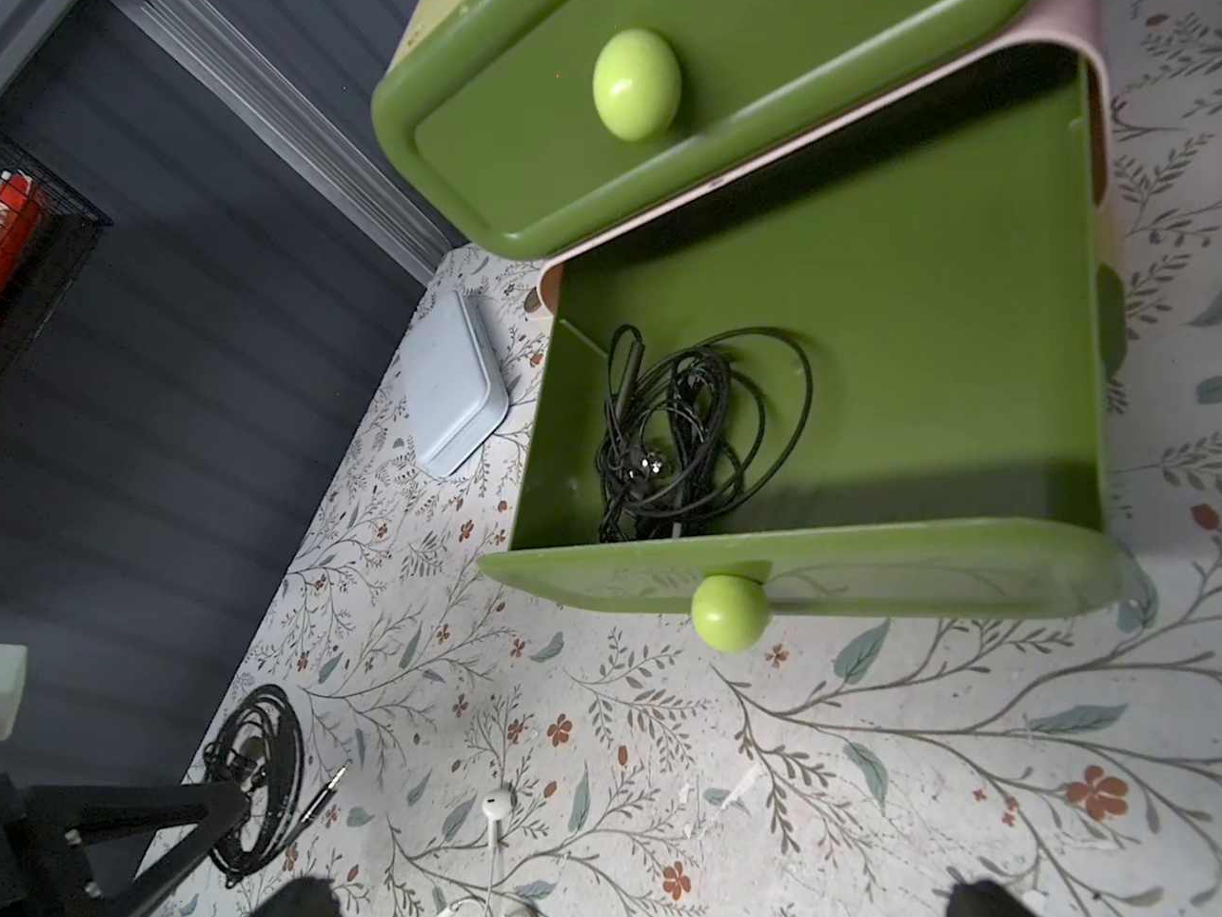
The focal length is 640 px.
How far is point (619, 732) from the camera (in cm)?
33.3
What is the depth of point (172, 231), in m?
0.623
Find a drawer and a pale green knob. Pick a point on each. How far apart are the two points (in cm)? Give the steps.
Drawer: pixel (495, 135), depth ≈ 20.8 cm
Pale green knob: pixel (634, 71), depth ≈ 16.7 cm
Gap across the image ≈ 4.7 cm
Depth gap = 20.8 − 16.7 = 4.1 cm
Total distance = √(gap across the image² + depth gap²) = √(4.7² + 4.1²) = 6.2 cm
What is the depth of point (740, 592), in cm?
19.2
